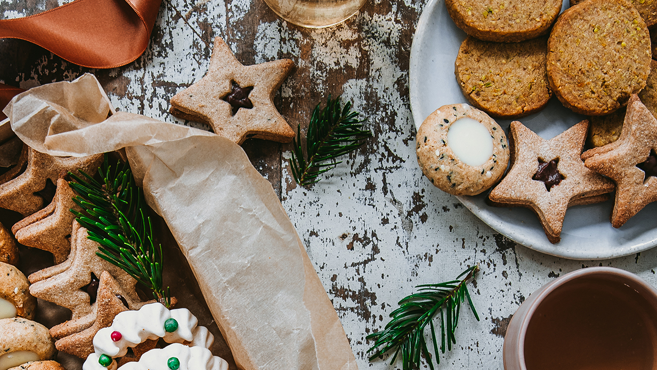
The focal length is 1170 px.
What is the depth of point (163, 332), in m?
0.576
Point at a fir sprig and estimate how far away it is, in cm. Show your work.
Location: (119, 222)
Edge pixels: (83, 172), (163, 304)
Apparent size = sqrt((163 - 83)**2 + (304 - 172)**2) = 154 px
Actual size ~ 7.7 cm
Distance from the camera = focal length * actual size / apparent size = 1170 * 7.7 / 154 = 58.5 cm
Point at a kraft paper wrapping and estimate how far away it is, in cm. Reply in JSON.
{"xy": [208, 277], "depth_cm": 56.5}
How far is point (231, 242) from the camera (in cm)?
56.3
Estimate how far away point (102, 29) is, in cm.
61.9
